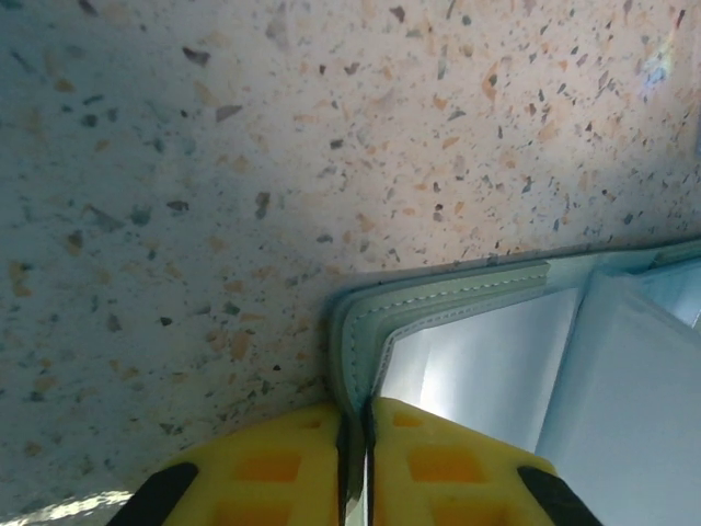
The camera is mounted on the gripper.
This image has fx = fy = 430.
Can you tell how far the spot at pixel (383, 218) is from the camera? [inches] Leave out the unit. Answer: 3.1
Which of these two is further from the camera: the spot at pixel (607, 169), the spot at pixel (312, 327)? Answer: spot at pixel (607, 169)
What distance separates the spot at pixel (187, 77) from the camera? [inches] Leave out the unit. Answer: 2.1
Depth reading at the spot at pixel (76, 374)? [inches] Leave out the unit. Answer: 2.4
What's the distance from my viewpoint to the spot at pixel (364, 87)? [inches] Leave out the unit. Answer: 2.6
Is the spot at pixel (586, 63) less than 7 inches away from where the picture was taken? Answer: Yep
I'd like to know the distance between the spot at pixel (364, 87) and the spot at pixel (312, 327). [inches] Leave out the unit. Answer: 1.7
